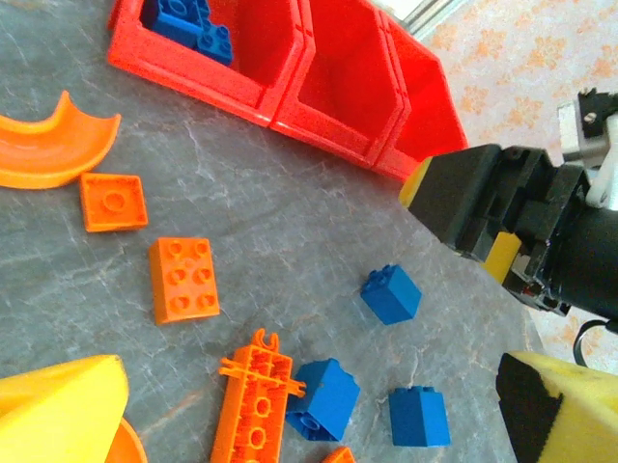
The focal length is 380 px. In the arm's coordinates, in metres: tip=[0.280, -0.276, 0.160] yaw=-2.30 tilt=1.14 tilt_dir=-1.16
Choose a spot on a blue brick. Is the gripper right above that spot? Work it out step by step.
Blue brick: at (321, 415)
Where the gripper would land: (120, 410)
Gap right in the image ≈ 0.107 m
Gap up in the image ≈ 0.000 m
Image right, in the arm's axes = (cos(yaw), sin(yaw)) = (cos(-2.30), sin(-2.30)) = (-0.666, -0.746)
Image up, in the arm's axes = (-sin(yaw), cos(yaw)) = (0.746, -0.666)
Move = gap right × image right + gap up × image up = 0.107 × (-0.666, -0.746) + 0.000 × (0.746, -0.666) = (-0.071, -0.080) m
Goal = tip + move = (0.280, -0.276) + (-0.071, -0.080) = (0.209, -0.356) m
Length of the move = √((-0.071)² + (-0.080)²) = 0.107 m
Lined up (within 0.02 m)? 0.107 ≥ 0.02, so no
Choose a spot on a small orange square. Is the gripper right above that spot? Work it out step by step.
Small orange square: at (112, 198)
Where the gripper would land: (120, 410)
Gap right in the image ≈ -0.033 m
Gap up in the image ≈ 0.110 m
Image right, in the arm's axes = (cos(yaw), sin(yaw)) = (cos(-2.30), sin(-2.30)) = (-0.666, -0.746)
Image up, in the arm's axes = (-sin(yaw), cos(yaw)) = (0.746, -0.666)
Move = gap right × image right + gap up × image up = -0.033 × (-0.666, -0.746) + 0.110 × (0.746, -0.666) = (0.104, -0.049) m
Goal = tip + move = (0.280, -0.276) + (0.104, -0.049) = (0.384, -0.325) m
Length of the move = √(0.104² + (-0.049)²) = 0.115 m
Lined up (within 0.02 m)? 0.115 ≥ 0.02, so no
